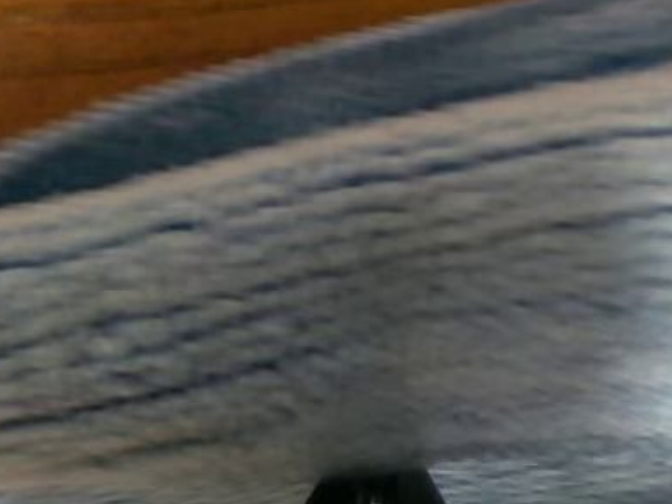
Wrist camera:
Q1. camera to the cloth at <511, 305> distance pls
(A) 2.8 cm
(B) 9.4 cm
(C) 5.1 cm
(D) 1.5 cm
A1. B

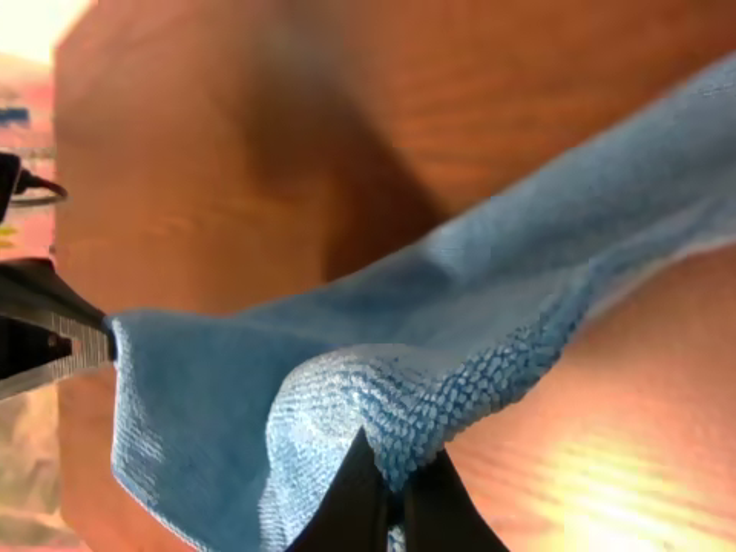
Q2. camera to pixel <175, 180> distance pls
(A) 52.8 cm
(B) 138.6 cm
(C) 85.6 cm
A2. A

